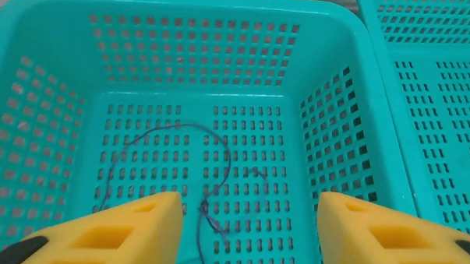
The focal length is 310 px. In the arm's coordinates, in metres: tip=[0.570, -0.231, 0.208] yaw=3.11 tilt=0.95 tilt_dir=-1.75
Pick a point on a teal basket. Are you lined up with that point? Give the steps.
Teal basket: at (430, 10)
Spot straight below the gripper: (209, 236)
Offset right in the picture ≈ 0.217 m
Offset up in the picture ≈ 0.214 m
Picture right, in the arm's axes = (cos(yaw), sin(yaw)) = (cos(3.11), sin(3.11)) = (-1.000, 0.032)
Picture up, in the arm's axes = (-sin(yaw), cos(yaw)) = (-0.032, -1.000)
Move = offset right · picture right + offset up · picture up = 0.217 · (-1.000, 0.032) + 0.214 · (-0.032, -1.000) = (-0.224, -0.207) m
Goal = tip + move = (0.570, -0.231) + (-0.224, -0.207) = (0.346, -0.438) m
Length of the move = √((-0.224)² + (-0.207)²) = 0.305 m
Lined up (within 0.02 m)? 0.305 ≥ 0.02, so no
